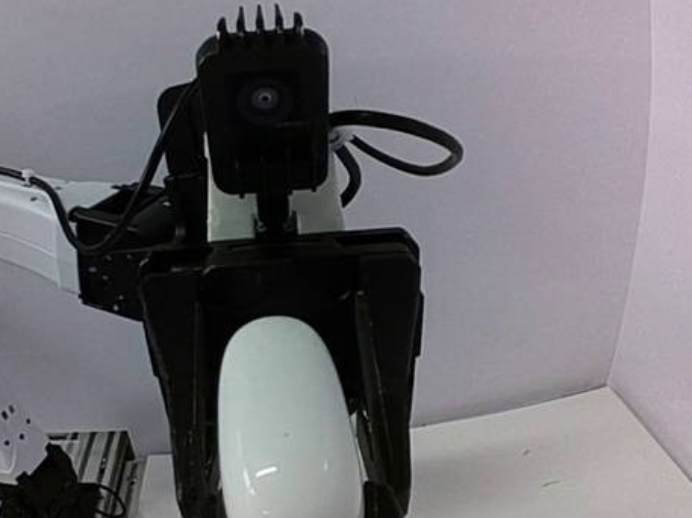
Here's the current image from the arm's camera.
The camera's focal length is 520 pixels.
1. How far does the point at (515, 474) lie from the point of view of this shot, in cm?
60.7 cm.
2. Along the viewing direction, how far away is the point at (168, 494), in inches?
23.2 in.
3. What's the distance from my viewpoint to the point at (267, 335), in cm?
9.1 cm.
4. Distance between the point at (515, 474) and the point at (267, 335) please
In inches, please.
24.5 in.
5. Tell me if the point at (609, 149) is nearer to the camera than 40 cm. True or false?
False.
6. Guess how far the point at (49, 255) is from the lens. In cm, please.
27.7 cm.
